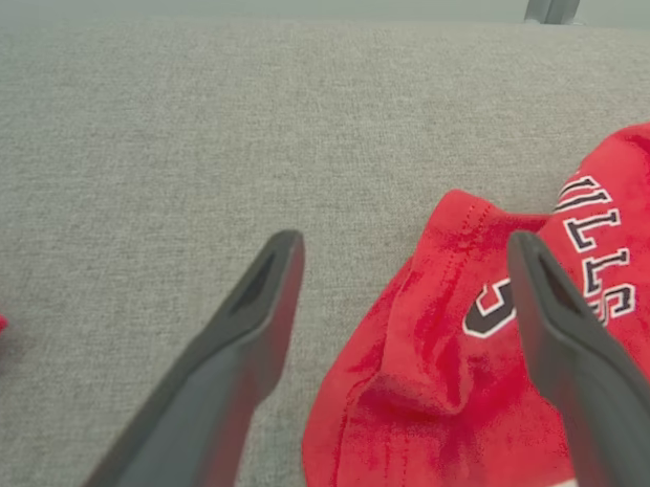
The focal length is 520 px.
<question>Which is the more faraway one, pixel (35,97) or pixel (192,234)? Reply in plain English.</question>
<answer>Looking at pixel (35,97) and pixel (192,234), the one further back is pixel (35,97).</answer>
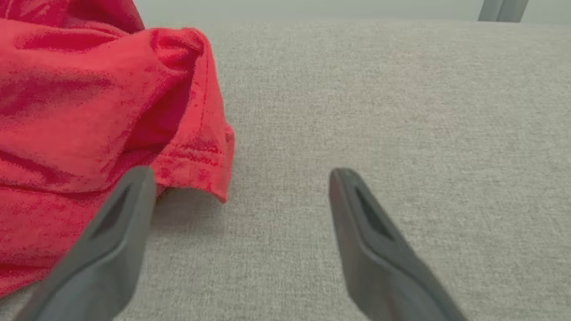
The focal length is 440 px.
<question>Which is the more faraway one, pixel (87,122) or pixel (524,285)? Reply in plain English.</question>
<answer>Looking at pixel (87,122) and pixel (524,285), the one further back is pixel (524,285).</answer>
